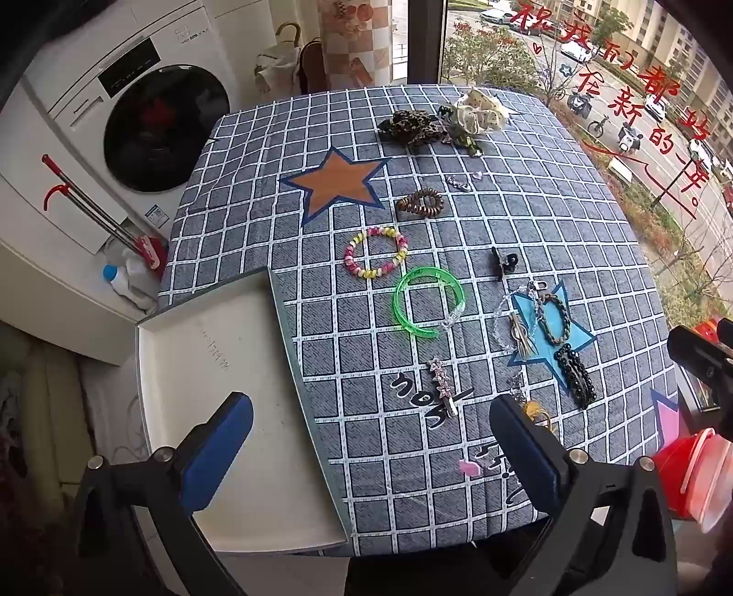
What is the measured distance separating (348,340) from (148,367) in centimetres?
26.9

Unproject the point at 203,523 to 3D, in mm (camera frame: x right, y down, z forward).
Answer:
(-200, 253, 225)

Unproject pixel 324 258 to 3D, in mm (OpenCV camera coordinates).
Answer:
(-53, -64, 326)

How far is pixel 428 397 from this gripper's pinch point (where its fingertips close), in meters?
0.158

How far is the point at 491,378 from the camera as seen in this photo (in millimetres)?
270

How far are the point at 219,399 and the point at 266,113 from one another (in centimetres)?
55.2

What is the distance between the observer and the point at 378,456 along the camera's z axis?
25.3cm

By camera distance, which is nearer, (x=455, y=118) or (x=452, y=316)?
(x=452, y=316)

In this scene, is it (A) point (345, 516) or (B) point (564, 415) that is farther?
(B) point (564, 415)

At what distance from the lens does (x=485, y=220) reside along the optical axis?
0.333 meters

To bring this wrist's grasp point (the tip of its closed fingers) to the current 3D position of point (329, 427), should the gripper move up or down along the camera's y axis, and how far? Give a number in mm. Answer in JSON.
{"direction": "down", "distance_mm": 79}

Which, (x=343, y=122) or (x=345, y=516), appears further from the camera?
(x=343, y=122)

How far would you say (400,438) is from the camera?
257 mm

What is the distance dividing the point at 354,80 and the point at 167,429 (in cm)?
85.4

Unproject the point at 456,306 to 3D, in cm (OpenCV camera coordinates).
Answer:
(9.4, -0.7, 29.5)

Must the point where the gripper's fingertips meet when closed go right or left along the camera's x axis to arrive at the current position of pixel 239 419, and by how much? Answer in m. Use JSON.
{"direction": "left", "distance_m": 0.049}

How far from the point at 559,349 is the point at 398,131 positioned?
0.376 meters

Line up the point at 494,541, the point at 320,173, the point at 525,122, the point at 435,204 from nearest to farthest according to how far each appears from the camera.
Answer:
the point at 494,541 → the point at 435,204 → the point at 320,173 → the point at 525,122

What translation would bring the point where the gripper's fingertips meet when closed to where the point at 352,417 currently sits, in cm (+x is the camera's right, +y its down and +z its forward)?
(-1.7, 6.9, 13.7)

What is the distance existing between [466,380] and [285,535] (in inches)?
10.11

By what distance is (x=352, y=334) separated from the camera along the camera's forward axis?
295mm

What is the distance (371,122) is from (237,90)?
2.455ft

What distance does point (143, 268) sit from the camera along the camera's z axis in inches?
31.70

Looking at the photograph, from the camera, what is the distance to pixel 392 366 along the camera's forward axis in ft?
0.924

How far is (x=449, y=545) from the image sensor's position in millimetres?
213

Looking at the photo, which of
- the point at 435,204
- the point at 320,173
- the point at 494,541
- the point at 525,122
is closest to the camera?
the point at 494,541

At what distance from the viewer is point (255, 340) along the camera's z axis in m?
0.294
